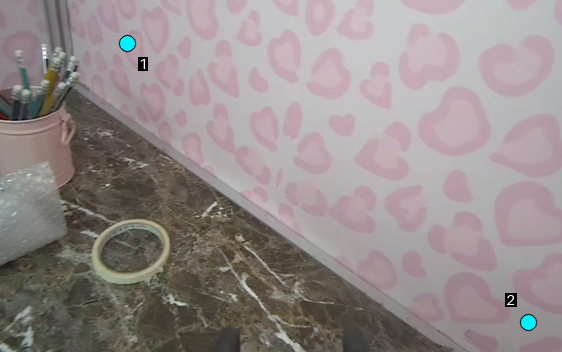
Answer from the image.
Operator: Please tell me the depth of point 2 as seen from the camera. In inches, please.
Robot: 15.8 inches
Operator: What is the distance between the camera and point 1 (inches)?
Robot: 25.2 inches
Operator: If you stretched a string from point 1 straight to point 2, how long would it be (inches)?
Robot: 29.3 inches
